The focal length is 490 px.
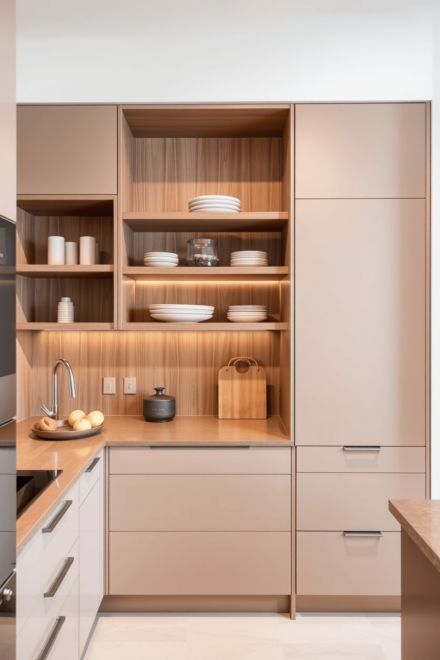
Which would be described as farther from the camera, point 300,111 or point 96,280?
point 96,280

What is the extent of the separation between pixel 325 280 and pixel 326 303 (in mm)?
109

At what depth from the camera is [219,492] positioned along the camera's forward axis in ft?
7.57

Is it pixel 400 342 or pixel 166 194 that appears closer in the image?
pixel 400 342

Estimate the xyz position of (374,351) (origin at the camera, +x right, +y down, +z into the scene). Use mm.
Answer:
(746, 106, 2352)

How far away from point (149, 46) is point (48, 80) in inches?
20.5

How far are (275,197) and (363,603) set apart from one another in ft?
7.10

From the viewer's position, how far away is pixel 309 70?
2.35 meters

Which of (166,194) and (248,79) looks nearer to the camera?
(248,79)

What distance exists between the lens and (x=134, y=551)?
230cm

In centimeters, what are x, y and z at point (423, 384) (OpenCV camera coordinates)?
(98, 26, 235)

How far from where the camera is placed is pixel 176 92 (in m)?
2.36

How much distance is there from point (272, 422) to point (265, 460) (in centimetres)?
37

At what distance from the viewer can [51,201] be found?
242 centimetres

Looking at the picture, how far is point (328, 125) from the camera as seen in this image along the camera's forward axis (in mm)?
2352

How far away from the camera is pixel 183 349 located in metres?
2.82

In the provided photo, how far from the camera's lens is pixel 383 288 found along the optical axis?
2352mm

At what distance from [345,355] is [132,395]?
4.07 ft

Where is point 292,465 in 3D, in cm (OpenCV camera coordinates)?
(35, 65, 233)

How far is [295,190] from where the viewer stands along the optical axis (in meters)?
2.36

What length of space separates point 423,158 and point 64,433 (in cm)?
213
